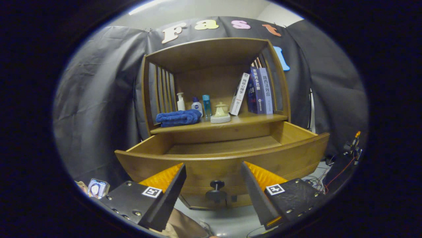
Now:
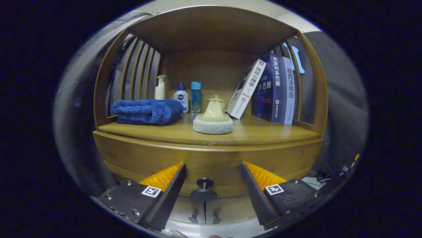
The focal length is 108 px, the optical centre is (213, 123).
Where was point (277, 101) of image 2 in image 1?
[259, 100]
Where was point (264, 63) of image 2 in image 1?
[248, 75]
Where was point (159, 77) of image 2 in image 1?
[178, 94]
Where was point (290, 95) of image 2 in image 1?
[267, 94]
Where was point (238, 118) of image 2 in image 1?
[236, 115]
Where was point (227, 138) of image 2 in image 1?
[227, 123]
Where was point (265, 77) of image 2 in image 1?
[250, 85]
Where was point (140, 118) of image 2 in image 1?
[180, 121]
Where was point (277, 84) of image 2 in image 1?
[258, 88]
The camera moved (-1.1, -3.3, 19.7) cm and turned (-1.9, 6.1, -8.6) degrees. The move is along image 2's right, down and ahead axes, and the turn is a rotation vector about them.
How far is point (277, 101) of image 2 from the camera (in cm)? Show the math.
Same point in image 1: (259, 100)
Lens distortion: too large to triangulate
Depth by eye ≈ 28.2 cm
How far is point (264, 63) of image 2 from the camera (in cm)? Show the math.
Same point in image 1: (248, 75)
Lens distortion: too large to triangulate
Depth by eye ≈ 28.5 cm
